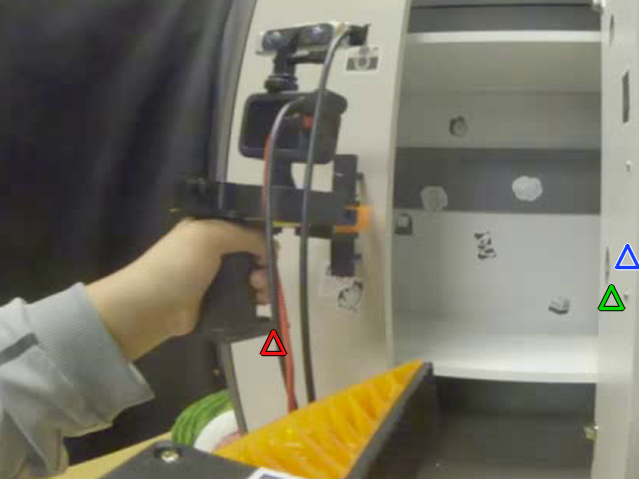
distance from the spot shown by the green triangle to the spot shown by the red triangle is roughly 43.3 centimeters
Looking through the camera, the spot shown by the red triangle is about 65.6 centimeters away.
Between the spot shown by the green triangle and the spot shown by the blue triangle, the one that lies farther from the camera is the spot shown by the green triangle.
